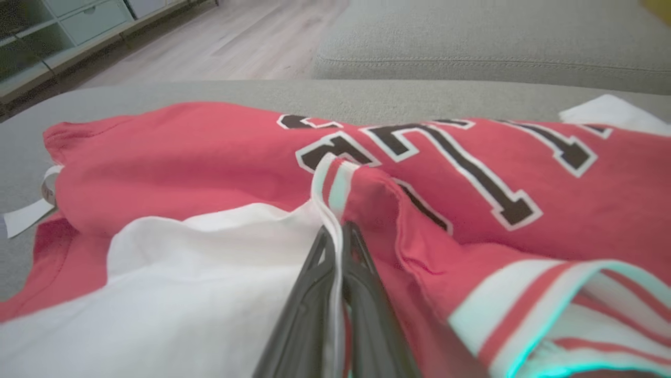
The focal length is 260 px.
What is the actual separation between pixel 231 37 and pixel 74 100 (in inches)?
64.69

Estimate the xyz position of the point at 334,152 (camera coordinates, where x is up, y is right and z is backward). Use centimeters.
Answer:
(2.4, -0.1, -10.6)

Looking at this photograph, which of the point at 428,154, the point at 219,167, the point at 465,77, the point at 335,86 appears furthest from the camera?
the point at 465,77

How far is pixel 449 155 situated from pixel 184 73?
1.652 m

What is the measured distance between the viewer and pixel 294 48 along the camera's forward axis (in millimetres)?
1357

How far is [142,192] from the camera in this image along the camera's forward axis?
131 mm

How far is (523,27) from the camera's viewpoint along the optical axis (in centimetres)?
33.7

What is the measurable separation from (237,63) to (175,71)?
1.201ft

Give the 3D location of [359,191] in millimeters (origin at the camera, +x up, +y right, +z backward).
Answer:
(7, 9, -98)

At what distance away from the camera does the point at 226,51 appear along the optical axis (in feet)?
4.780

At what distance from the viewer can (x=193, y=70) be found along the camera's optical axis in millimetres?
1349

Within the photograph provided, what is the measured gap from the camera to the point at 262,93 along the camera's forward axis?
255mm

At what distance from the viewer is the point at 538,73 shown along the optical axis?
32.1 cm

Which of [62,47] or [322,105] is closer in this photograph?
[322,105]

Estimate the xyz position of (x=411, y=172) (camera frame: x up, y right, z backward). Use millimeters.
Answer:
(14, 29, -99)

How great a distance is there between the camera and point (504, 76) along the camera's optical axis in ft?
1.092

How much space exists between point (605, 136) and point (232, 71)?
147.7 centimetres

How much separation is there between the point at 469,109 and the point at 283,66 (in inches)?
49.18

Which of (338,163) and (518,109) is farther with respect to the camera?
(518,109)

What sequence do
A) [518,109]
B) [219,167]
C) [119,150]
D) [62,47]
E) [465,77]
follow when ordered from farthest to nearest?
[62,47] > [465,77] > [518,109] > [119,150] > [219,167]

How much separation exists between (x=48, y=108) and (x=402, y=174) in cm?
49.5

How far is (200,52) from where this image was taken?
1515 millimetres

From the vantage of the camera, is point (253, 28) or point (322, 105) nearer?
point (322, 105)
